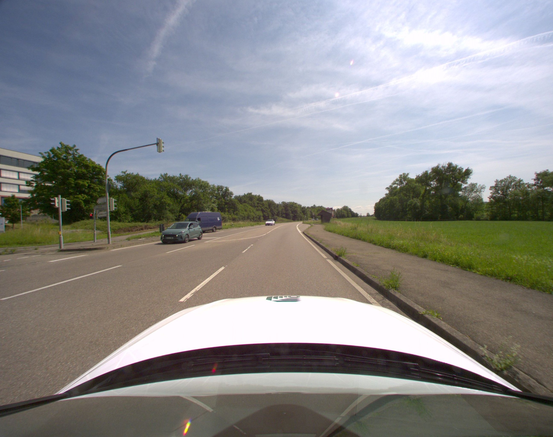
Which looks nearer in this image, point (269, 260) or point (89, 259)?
point (269, 260)

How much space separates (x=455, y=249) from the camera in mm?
5598

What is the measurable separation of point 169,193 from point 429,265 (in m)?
50.0

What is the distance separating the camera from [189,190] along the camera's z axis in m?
47.6

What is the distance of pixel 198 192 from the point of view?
4688cm

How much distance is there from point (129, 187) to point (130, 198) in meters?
3.13

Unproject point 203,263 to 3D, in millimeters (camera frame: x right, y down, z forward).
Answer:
(-2727, 1619, 7314)

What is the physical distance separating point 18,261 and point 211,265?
31.1ft

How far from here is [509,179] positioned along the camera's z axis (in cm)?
7640

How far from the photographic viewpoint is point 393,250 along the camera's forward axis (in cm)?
802

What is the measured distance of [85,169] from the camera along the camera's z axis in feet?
114

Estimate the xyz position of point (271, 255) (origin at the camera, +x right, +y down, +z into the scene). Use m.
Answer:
(-0.37, 1.58, 8.74)

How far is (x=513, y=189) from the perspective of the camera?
74016mm

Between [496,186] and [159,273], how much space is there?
11025 cm

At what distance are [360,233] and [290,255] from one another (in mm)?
6145

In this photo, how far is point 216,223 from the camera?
29.2 meters

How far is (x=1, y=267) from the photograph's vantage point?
7682 millimetres

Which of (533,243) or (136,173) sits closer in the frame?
(533,243)

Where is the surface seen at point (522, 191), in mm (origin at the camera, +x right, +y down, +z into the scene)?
(79271, -8389, 67777)

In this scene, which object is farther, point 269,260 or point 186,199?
point 186,199

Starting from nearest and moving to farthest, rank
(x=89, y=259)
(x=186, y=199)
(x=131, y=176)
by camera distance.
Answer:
(x=89, y=259)
(x=131, y=176)
(x=186, y=199)

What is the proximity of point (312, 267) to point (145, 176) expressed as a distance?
162 feet

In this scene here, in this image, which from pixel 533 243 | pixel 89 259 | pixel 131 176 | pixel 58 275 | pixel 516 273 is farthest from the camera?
pixel 131 176
